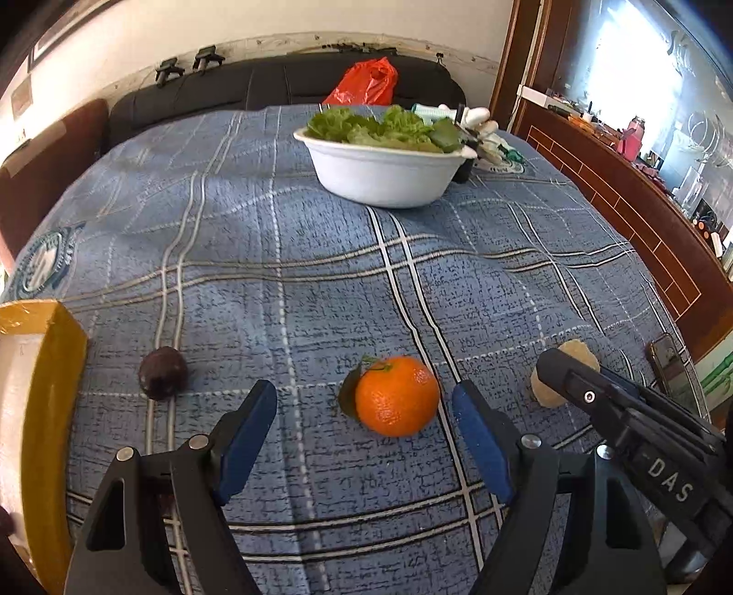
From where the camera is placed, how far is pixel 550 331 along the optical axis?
15.5 centimetres

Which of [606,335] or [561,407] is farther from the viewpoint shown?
[606,335]

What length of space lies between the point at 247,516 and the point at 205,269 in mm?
147

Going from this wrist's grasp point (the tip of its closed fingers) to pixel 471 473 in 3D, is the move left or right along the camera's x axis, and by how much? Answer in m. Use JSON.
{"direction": "right", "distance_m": 0.052}

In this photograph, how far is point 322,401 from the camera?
13.0cm

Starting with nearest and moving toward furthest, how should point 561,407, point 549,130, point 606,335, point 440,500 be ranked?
1. point 440,500
2. point 561,407
3. point 606,335
4. point 549,130

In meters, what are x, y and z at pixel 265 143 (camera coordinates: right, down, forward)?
(-0.129, -0.213, 0.305)

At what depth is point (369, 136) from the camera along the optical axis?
190 millimetres

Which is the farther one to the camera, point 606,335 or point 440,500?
point 606,335

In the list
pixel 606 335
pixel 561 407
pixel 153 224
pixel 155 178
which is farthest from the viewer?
pixel 155 178

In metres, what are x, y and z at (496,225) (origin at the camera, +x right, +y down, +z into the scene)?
(0.118, -0.074, 0.226)

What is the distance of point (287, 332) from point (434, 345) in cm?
8.1

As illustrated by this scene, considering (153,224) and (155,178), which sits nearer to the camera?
(153,224)

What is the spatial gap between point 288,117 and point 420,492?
495 mm

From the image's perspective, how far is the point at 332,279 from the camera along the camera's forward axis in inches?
6.90

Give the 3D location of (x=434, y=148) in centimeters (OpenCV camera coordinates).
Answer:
(5.8, -13.2, 20.3)

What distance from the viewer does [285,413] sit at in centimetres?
12.5

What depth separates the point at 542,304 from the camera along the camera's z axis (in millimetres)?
160

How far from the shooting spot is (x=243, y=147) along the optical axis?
0.302 m

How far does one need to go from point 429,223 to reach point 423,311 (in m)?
0.084

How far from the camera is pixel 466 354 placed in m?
0.153

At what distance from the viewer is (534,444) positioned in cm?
6.7

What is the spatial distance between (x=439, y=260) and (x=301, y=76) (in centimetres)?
129.5

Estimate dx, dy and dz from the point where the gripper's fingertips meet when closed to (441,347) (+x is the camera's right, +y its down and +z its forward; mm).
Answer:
(44, -12, 24)

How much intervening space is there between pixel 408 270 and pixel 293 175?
15.8 centimetres

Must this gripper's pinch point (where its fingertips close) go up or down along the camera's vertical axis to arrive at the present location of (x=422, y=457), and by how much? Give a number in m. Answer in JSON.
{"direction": "down", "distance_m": 0.035}

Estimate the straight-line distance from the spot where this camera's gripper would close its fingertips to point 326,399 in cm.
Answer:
2.1
